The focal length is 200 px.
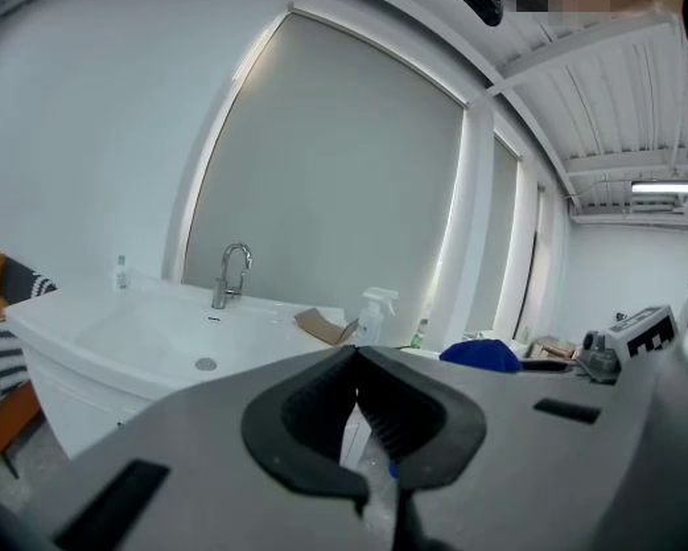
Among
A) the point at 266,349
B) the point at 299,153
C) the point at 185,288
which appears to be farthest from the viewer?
the point at 299,153

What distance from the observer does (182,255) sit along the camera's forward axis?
780 mm

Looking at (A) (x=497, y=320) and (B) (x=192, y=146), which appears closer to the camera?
(B) (x=192, y=146)

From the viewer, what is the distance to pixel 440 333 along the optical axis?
1309 mm

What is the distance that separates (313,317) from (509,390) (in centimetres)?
78.2

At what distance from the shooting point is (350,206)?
1024 millimetres

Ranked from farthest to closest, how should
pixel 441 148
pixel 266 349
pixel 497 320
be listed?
pixel 497 320
pixel 441 148
pixel 266 349

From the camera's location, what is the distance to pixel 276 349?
0.58m

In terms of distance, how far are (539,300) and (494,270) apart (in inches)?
45.11

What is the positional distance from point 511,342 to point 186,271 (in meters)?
3.07

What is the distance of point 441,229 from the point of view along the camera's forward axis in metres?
1.30

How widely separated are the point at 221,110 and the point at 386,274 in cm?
124.5

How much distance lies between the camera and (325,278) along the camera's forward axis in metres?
1.05

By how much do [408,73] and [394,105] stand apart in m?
0.39

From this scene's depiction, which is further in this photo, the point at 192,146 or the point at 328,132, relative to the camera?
the point at 328,132

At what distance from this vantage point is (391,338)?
130.7cm

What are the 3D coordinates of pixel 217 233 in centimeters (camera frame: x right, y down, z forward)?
(-58.8, -18.3, 82.6)

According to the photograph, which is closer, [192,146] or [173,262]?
[192,146]

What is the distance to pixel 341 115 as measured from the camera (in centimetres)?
89.7

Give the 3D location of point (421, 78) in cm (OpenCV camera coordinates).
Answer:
(57.7, -147.4, 101.2)

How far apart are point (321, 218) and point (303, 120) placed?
1.740 feet

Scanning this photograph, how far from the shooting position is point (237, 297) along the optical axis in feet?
2.41

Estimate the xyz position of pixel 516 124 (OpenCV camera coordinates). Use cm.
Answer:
(174.0, -147.5, 124.5)
